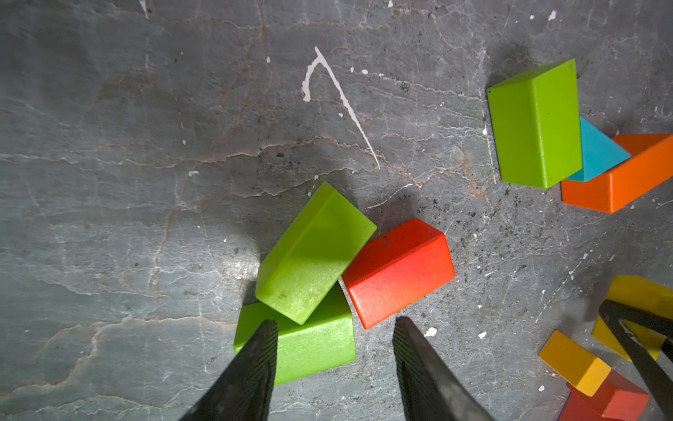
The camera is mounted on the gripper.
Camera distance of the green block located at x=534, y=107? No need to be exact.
13 cm
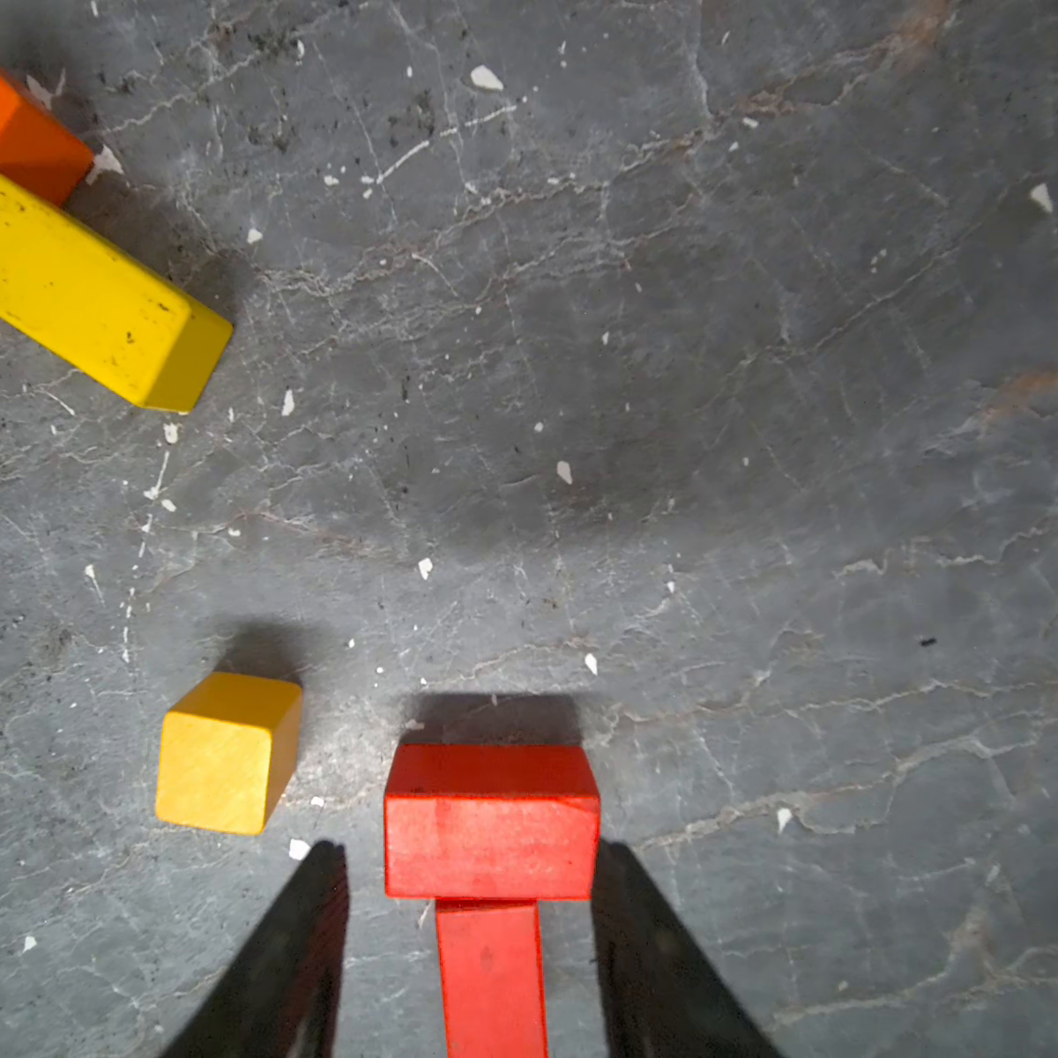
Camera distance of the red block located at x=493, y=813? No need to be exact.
16 cm
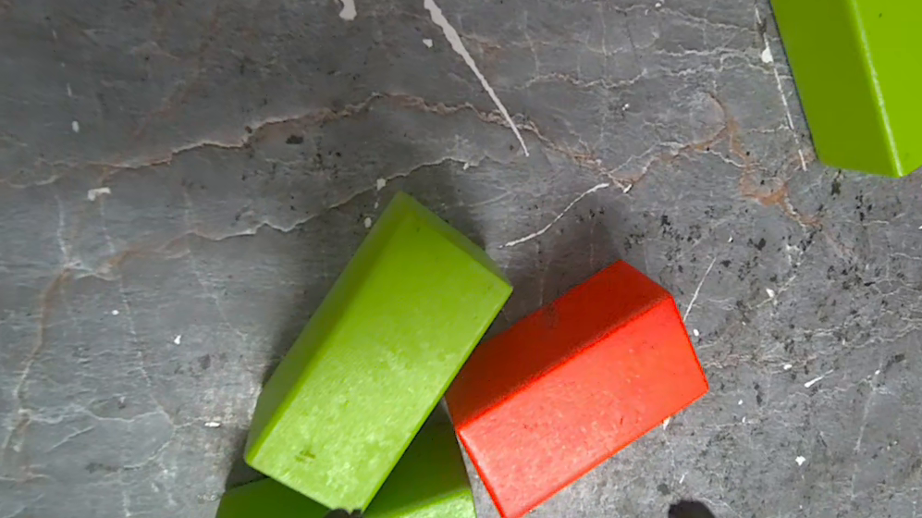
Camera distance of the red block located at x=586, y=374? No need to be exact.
15 cm
